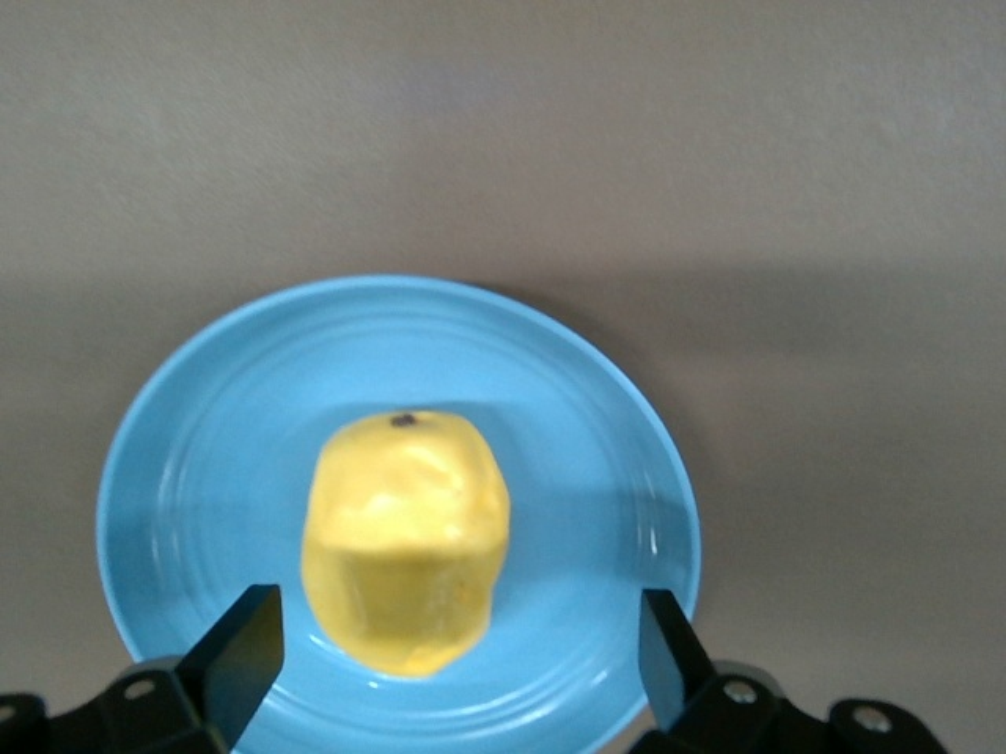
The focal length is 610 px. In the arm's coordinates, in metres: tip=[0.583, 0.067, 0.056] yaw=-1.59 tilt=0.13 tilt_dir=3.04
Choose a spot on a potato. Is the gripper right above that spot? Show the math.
Potato: pixel (406, 536)
Where the gripper would land: (469, 576)
Offset right in the image ≈ -0.017 m
Offset up in the image ≈ 0.016 m
Image right, in the arm's axes = (cos(yaw), sin(yaw)) = (cos(-1.59), sin(-1.59)) = (-0.019, -1.000)
Image up, in the arm's axes = (-sin(yaw), cos(yaw)) = (1.000, -0.019)
Move = offset right * image right + offset up * image up = -0.017 * (-0.019, -1.000) + 0.016 * (1.000, -0.019) = (0.016, 0.017) m
Target = tip + move = (0.583, 0.067) + (0.016, 0.017) = (0.599, 0.084) m
Length of the move = sqrt(0.016^2 + 0.017^2) = 0.023 m
Lined up (within 0.02 m)? 0.023 >= 0.02, so no
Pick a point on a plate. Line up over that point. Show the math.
Plate: pixel (190, 473)
Where the gripper would land: (469, 576)
Offset right in the image ≈ -0.098 m
Offset up in the image ≈ 0.017 m
Image right, in the arm's axes = (cos(yaw), sin(yaw)) = (cos(-1.59), sin(-1.59)) = (-0.019, -1.000)
Image up, in the arm's axes = (-sin(yaw), cos(yaw)) = (1.000, -0.019)
Move = offset right * image right + offset up * image up = -0.098 * (-0.019, -1.000) + 0.017 * (1.000, -0.019) = (0.019, 0.098) m
Target = tip + move = (0.583, 0.067) + (0.019, 0.098) = (0.602, 0.165) m
Length of the move = sqrt(0.019^2 + 0.098^2) = 0.100 m
Lined up before moving (within 0.02 m)? 0.100 >= 0.02, so no
